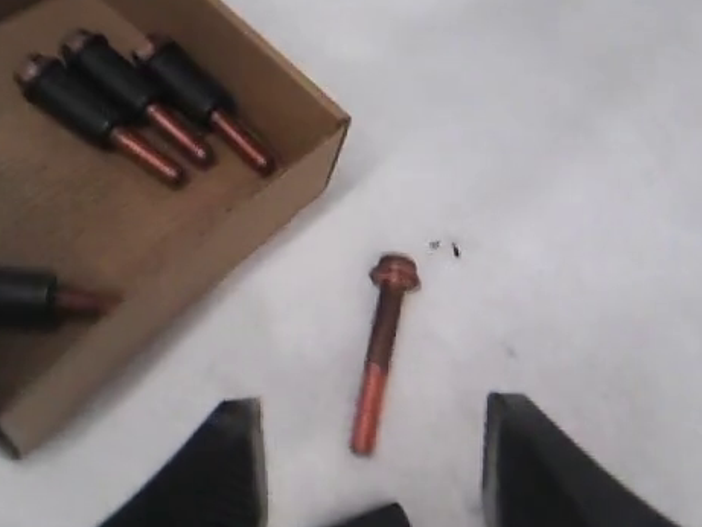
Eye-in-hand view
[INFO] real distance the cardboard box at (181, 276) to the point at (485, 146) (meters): 0.157
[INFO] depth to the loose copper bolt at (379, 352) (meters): 0.270
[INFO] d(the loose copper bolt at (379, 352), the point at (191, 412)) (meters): 0.068
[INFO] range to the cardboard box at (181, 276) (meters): 0.240
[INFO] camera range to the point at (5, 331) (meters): 0.256
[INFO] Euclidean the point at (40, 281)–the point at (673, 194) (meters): 0.270
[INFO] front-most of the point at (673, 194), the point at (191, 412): point at (191, 412)
